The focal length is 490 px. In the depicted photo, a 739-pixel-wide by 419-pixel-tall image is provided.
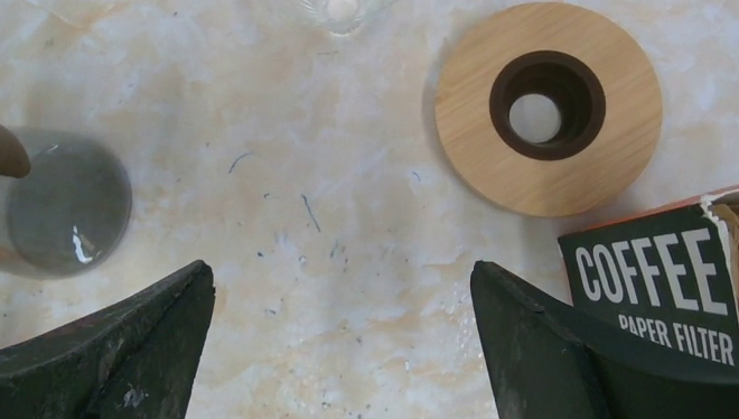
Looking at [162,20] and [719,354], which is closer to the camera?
[719,354]

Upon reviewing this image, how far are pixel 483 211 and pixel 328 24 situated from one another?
15.0 cm

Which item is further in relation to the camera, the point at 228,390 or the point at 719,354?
the point at 228,390

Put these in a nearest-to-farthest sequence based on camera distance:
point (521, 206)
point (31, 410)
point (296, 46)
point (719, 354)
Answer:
1. point (31, 410)
2. point (719, 354)
3. point (521, 206)
4. point (296, 46)

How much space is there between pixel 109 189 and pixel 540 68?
26.7 cm

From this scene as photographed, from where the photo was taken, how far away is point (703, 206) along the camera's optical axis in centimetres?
15.0

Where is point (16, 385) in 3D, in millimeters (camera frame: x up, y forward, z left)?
(-22, 59, 45)

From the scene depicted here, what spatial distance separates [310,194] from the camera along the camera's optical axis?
0.952 ft

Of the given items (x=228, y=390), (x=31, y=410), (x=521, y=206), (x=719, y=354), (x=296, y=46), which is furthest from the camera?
(x=296, y=46)

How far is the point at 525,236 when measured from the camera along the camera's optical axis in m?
0.281

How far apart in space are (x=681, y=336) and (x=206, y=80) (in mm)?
280

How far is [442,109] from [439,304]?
0.360 feet

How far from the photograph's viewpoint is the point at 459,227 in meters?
0.283

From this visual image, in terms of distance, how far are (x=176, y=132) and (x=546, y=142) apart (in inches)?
8.76

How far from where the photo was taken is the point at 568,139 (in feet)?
0.867

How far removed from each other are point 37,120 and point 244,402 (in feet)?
0.732

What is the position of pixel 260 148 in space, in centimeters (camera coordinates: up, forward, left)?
(3.7, 29.5, 6.7)

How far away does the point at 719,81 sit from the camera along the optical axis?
28.5 centimetres

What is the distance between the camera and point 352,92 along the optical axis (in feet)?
0.970

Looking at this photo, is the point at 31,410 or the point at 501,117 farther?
the point at 501,117

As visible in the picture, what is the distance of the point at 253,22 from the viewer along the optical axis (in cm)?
30.4

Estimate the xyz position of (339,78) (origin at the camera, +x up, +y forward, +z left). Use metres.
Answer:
(0.080, 0.297, 0.019)

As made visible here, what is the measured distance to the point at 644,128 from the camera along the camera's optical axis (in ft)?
0.845
